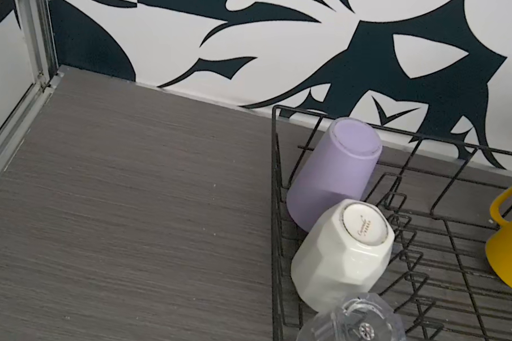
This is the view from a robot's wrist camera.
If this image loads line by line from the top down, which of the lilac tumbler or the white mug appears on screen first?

The lilac tumbler.

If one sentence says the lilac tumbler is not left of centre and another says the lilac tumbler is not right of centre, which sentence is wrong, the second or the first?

The second.

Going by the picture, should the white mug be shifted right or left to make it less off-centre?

Left.

